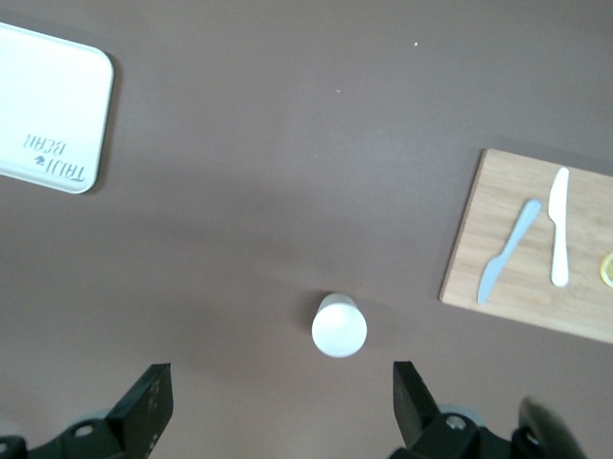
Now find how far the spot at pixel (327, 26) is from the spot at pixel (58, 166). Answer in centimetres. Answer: 46.5 centimeters
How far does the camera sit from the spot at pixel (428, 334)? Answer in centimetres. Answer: 59.7 centimeters
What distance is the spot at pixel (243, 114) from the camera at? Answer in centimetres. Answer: 56.6 centimeters
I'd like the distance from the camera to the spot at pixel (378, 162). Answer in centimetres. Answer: 56.4 centimeters
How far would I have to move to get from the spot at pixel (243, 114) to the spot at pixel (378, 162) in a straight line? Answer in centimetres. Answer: 21.5 centimeters
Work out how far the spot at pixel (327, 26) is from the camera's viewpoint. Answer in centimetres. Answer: 54.1 centimeters
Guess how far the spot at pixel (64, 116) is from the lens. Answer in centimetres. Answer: 57.7 centimeters
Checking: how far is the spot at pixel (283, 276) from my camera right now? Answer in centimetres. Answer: 59.8 centimeters
